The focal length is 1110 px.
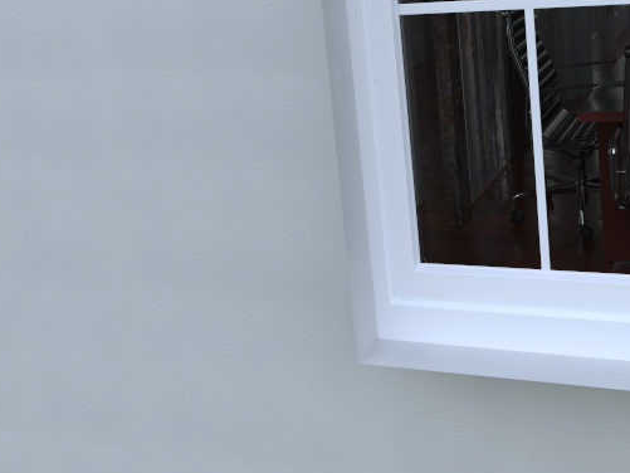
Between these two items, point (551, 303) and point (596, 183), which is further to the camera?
point (596, 183)

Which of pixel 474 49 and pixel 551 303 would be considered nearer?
pixel 551 303

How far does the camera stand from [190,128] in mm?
2686

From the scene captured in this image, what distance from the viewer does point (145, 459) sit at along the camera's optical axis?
308cm

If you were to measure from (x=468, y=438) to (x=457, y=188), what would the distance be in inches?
107

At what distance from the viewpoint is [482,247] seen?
504 centimetres

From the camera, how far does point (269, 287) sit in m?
2.74

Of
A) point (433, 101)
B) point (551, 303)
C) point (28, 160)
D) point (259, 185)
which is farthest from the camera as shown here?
point (433, 101)

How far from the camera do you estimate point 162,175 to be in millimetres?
2761

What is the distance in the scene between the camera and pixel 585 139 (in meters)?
4.92

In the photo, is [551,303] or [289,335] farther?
[289,335]

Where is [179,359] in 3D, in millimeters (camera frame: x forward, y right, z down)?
(2923, -351, 313)

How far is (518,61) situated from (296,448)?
2.64 meters

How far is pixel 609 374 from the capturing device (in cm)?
225

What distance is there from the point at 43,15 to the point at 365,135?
95cm

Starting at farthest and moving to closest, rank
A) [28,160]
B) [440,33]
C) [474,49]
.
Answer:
[474,49] → [440,33] → [28,160]

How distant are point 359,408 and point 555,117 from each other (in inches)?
114

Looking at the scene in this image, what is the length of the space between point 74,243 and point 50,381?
44 centimetres

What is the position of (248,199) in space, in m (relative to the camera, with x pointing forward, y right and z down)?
(2.68, -0.16, -0.09)

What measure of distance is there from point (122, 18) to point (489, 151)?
357 cm

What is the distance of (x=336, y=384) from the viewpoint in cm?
276

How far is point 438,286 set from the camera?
242cm

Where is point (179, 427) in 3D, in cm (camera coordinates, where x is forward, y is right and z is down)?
(300, -36, 49)
